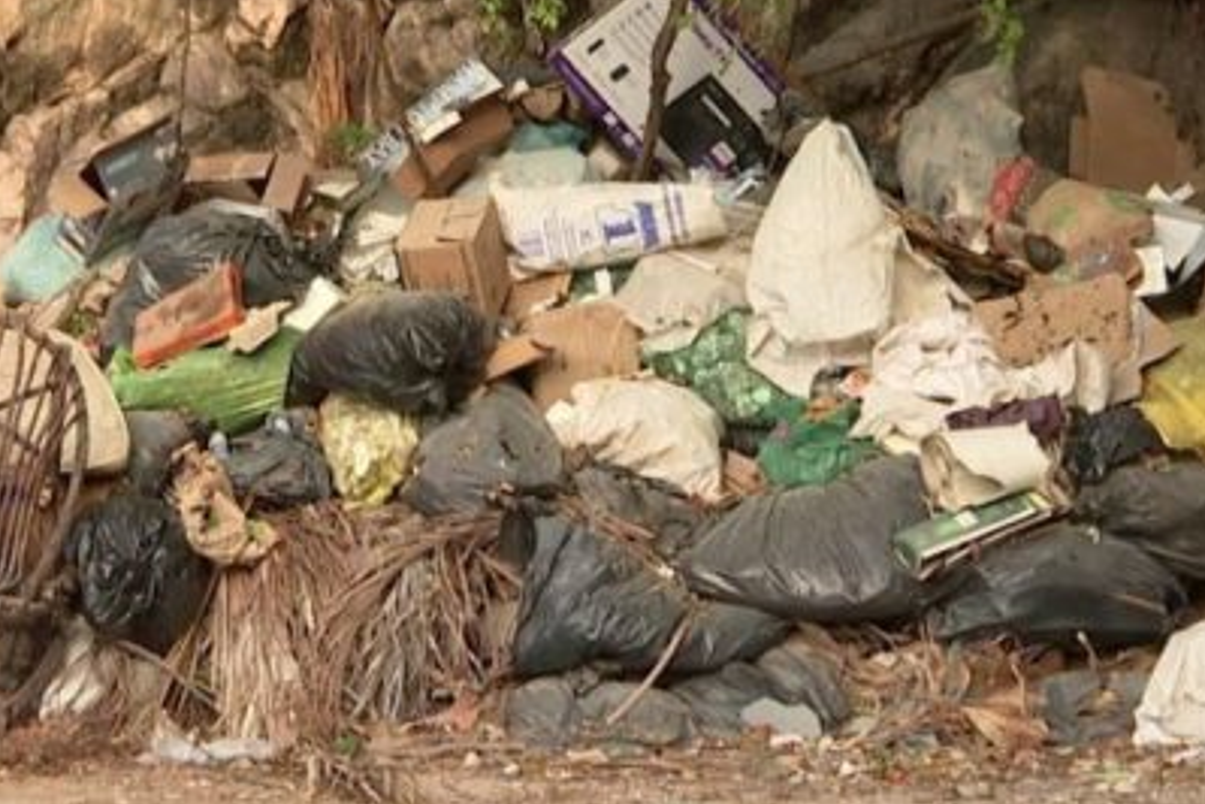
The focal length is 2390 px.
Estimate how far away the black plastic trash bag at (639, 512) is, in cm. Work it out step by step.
Endpoints: (570, 478), (694, 538)
Real span ≈ 37.5 cm
Span in pixels = √((694 - 570)² + (538 - 478)²) = 138 px
Distance = focal length · real span / span in pixels = 2390 · 37.5 / 138 = 649.5 cm
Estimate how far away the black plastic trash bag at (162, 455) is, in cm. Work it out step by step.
Endpoints: (159, 409), (159, 496)
Real span ≈ 24.4 cm
Span in pixels = 496 - 409 = 87 px
Distance = focal length · real span / span in pixels = 2390 · 24.4 / 87 = 670.3 cm
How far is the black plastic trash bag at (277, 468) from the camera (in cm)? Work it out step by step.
Endpoints: (274, 416), (312, 505)
Real span ≈ 26.8 cm
Span in pixels = √((312 - 274)² + (505 - 416)²) = 97 px
Distance = focal length · real span / span in pixels = 2390 · 26.8 / 97 = 660.3 cm
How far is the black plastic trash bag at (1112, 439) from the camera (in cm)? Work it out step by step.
Endpoints: (1059, 464), (1150, 421)
Real span ≈ 26.6 cm
Span in pixels = √((1150 - 1059)² + (464 - 421)²) = 101 px
Distance = focal length · real span / span in pixels = 2390 · 26.6 / 101 = 629.4 cm
